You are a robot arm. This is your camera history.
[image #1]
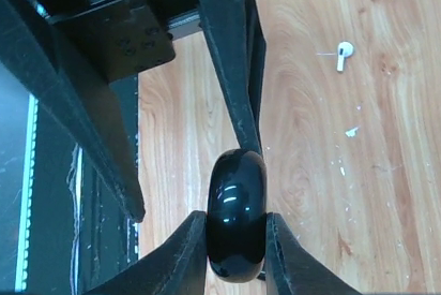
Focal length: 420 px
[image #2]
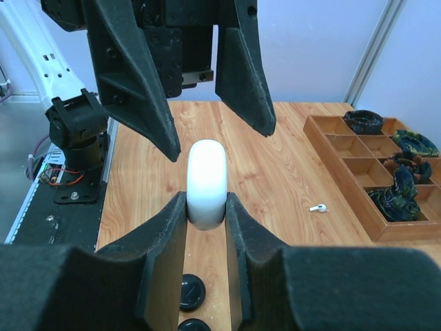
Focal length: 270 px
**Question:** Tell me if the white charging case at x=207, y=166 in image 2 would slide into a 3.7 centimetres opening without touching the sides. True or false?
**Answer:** true

